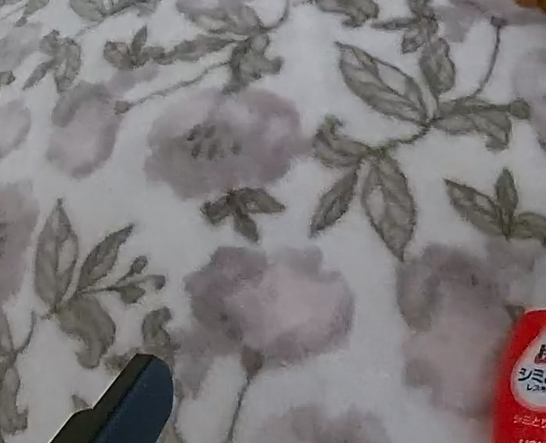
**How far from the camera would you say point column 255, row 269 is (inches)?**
7.3in

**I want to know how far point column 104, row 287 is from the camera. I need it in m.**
0.199m

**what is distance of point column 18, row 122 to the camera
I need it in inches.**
10.1in

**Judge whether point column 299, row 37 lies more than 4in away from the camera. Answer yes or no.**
Yes

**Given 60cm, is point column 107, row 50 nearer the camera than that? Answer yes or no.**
Yes

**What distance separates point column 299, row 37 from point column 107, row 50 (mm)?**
116mm

